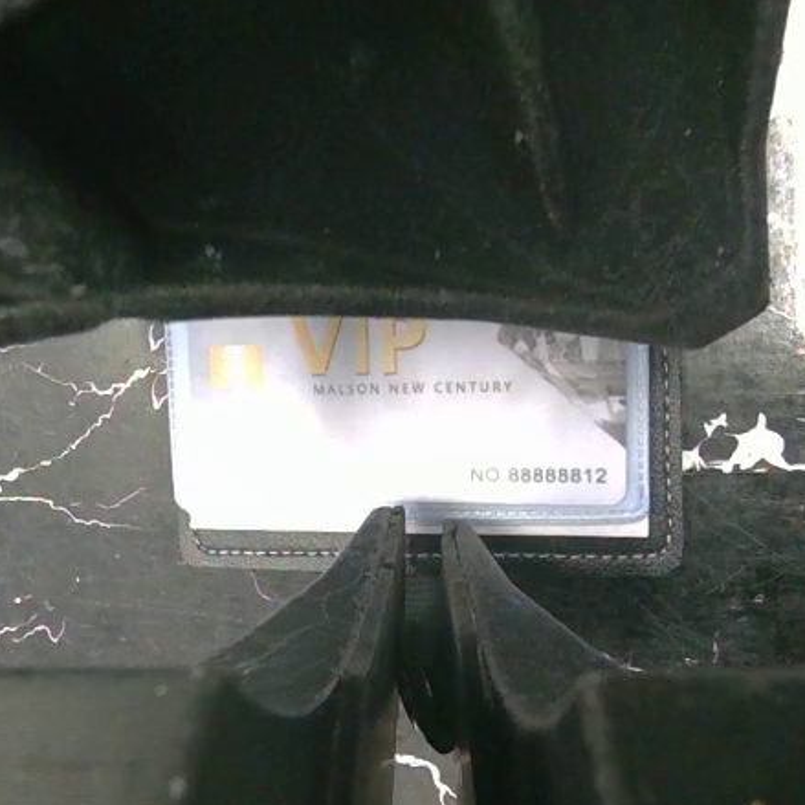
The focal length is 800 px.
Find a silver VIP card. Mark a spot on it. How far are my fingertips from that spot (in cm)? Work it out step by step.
Where the fingertips would meet: pixel (420, 535), depth ~ 14.9 cm
Silver VIP card: pixel (455, 419), depth ~ 14.9 cm
Forward = object depth - fingertip depth = 14.9 - 14.9 = 0.0 cm
Right of the fingertips ~ 0.7 cm
Down from the fingertips ~ -2.2 cm
Total distance = sqrt(forward**2 + right**2 + down**2) = sqrt(0.0**2 + 0.7**2 + (-2.2)**2) = 2.3 cm
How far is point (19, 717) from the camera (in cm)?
3.2
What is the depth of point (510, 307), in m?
0.084
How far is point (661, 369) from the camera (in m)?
0.141
